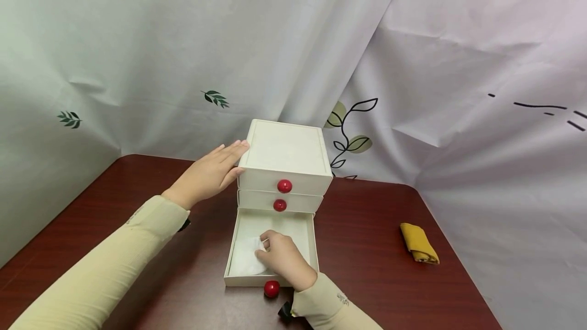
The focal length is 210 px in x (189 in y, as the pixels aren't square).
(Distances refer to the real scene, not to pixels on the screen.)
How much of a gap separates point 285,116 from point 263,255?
1.221 feet

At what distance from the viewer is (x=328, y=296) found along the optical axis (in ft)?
1.119

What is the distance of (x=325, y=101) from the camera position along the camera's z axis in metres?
0.538

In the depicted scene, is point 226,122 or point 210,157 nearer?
point 210,157

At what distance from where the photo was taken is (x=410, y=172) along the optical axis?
722 millimetres

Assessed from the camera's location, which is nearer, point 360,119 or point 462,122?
point 462,122

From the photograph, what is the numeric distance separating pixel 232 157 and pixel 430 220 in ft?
2.062

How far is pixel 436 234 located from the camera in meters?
0.617

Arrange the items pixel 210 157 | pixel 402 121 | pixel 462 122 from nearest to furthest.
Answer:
pixel 210 157
pixel 462 122
pixel 402 121

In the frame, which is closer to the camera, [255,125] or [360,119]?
[255,125]

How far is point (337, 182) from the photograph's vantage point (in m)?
0.746

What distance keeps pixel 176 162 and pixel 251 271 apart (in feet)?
1.414

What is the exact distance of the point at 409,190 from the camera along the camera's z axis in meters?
0.769

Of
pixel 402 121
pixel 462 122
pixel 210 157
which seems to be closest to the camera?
pixel 210 157

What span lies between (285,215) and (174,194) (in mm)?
297

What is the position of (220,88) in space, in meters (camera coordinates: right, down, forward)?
(-0.181, -0.199, 0.491)

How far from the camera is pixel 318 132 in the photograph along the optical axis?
54.5 cm

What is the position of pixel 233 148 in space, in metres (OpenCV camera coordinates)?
(-0.132, -0.040, 0.436)

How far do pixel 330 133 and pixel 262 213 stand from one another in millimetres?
321

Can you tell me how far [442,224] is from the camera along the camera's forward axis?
0.634 m

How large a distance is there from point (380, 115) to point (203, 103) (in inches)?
18.39

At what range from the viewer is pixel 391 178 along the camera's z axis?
756 millimetres

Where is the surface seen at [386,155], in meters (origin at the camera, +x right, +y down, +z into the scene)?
(0.288, -0.035, 0.691)
